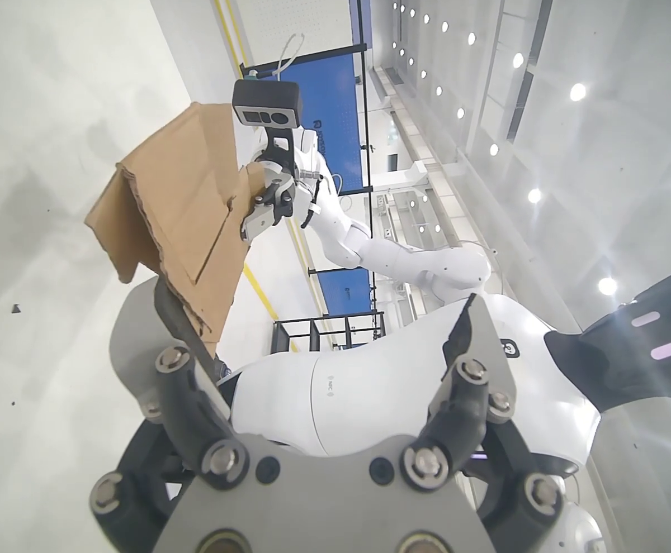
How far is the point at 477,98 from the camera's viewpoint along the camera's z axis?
4.843 metres

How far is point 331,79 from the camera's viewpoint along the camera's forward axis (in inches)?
100.10

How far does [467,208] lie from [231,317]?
5.470 m

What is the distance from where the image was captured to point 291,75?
251.3 centimetres

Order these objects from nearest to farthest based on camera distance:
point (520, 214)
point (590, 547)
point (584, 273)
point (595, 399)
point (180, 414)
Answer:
1. point (180, 414)
2. point (590, 547)
3. point (595, 399)
4. point (584, 273)
5. point (520, 214)

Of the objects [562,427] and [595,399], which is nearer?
[562,427]

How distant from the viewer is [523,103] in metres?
4.175

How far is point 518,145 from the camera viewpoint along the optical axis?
4.340 meters

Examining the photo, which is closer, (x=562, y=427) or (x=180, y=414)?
(x=180, y=414)

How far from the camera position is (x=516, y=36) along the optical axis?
3.823 metres

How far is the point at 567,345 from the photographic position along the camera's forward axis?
41.9cm

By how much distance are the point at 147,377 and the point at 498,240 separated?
5868 millimetres

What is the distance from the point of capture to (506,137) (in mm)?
4616

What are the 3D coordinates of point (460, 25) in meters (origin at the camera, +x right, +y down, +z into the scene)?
(2.334, -4.682, 4.795)

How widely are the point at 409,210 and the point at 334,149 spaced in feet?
12.833

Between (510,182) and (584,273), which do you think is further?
(510,182)

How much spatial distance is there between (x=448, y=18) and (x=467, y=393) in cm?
740.9

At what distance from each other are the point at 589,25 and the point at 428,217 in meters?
3.885

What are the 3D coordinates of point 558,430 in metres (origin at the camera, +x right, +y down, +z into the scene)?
(0.300, 0.207, 0.340)

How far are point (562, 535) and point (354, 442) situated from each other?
0.301 meters

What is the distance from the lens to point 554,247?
13.314 ft

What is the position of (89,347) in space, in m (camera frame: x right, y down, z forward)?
(-0.274, 0.078, 0.276)

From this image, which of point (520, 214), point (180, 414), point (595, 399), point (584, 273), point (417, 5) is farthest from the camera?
point (417, 5)
